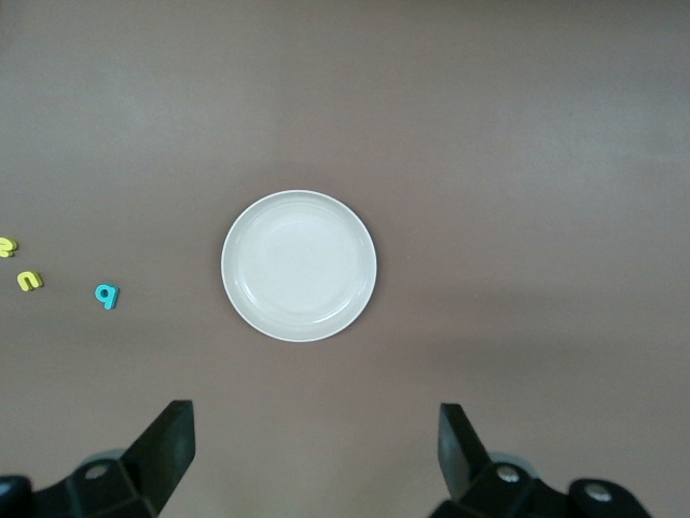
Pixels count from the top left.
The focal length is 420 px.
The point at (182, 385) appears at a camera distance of 0.58 m.
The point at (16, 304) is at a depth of 0.56 m.
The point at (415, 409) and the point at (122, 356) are 0.42 m apart.
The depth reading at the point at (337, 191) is 0.54 m.
